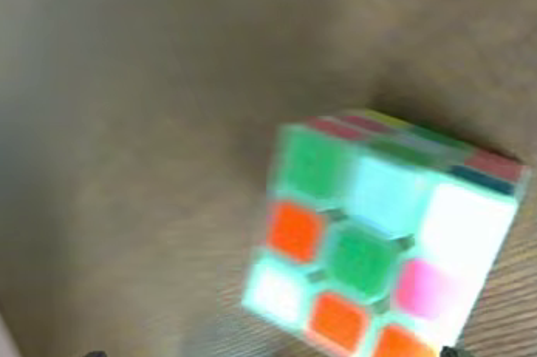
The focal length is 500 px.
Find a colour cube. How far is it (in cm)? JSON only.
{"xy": [395, 198], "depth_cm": 11.6}
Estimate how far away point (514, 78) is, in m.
0.150
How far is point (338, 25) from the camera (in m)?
0.175
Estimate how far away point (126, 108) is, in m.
0.233
